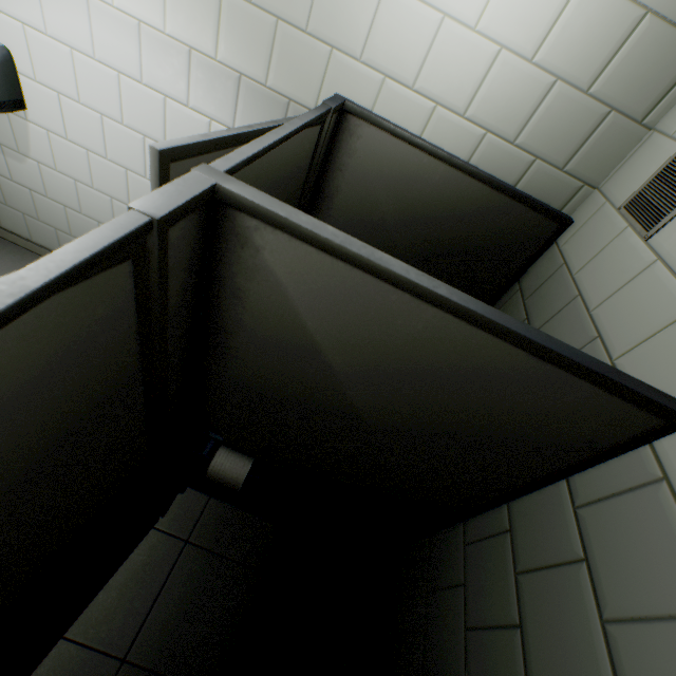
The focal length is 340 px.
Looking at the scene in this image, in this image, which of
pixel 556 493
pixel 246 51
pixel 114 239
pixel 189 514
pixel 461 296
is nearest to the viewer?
pixel 114 239

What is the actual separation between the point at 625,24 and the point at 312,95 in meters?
1.18

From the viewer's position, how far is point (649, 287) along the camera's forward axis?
1.03 m

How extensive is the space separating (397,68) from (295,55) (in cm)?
45

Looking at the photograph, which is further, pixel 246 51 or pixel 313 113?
pixel 246 51

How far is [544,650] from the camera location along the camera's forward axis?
845 mm

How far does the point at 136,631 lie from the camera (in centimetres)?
161

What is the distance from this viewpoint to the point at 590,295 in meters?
1.24

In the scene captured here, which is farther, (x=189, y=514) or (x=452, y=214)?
(x=189, y=514)

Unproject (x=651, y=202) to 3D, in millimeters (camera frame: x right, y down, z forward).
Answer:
(1076, -466, 1161)

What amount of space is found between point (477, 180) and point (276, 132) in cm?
99

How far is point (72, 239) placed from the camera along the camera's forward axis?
2551 millimetres

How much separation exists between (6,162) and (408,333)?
300 centimetres

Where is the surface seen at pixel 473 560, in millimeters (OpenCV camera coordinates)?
(483, 791, 1203)

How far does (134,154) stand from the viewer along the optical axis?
1971mm

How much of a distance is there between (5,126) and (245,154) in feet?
7.79

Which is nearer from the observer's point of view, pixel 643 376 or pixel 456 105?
pixel 643 376

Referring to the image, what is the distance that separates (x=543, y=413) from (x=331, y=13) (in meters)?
1.66

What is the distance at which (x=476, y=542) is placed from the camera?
4.03ft

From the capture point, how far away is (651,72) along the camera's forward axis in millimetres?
1237

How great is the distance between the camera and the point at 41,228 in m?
2.56

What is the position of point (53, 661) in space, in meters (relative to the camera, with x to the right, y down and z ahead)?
(-1.23, 1.40, 1.46)

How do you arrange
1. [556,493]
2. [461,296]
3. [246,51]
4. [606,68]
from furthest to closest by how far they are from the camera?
[246,51], [606,68], [556,493], [461,296]
